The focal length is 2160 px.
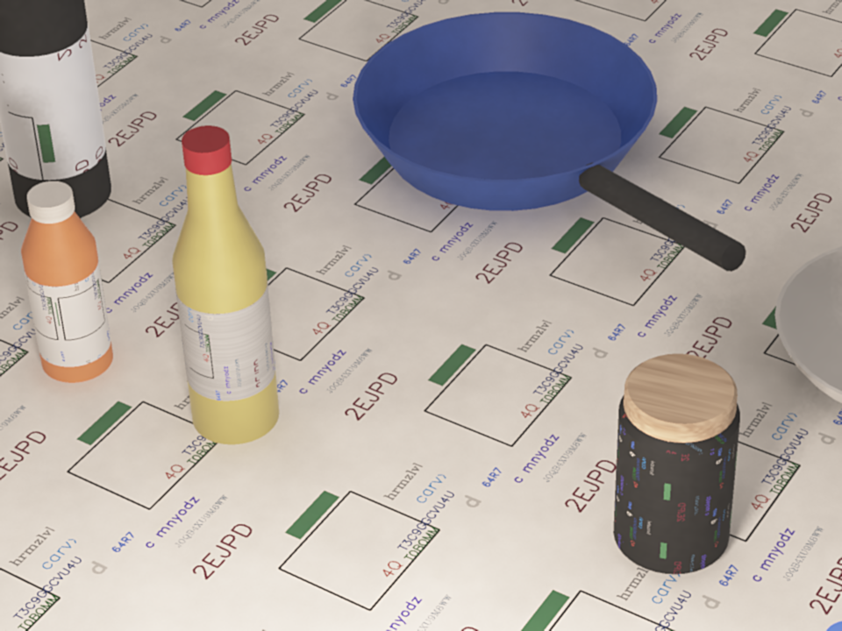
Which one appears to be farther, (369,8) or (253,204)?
(369,8)

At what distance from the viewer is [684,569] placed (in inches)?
53.17

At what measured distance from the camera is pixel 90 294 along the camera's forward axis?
1480 mm

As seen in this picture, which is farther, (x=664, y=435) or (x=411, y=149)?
(x=411, y=149)

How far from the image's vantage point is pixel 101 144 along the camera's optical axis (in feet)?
5.424

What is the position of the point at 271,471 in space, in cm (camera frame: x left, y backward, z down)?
(10.0, -144.3, 10.4)

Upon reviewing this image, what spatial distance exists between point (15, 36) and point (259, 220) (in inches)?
9.22

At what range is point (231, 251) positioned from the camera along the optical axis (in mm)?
1371

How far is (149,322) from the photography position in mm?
1567

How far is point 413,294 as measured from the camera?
158.4 centimetres

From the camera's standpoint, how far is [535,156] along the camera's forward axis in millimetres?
1707

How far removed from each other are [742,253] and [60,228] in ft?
1.538

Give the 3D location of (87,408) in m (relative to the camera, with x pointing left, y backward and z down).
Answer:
(0.231, -1.496, 0.065)

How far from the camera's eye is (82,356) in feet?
4.935

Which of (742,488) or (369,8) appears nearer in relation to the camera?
(742,488)

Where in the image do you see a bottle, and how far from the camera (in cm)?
[223,301], 138.5 cm

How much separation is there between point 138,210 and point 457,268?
0.259 metres

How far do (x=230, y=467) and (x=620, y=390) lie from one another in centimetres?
27.5
